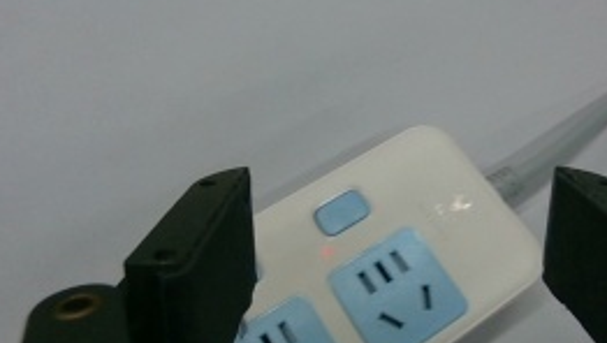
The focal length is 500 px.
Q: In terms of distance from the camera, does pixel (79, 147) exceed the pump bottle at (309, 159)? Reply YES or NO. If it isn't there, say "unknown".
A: unknown
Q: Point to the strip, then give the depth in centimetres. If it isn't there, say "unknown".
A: (381, 272), 16.2cm
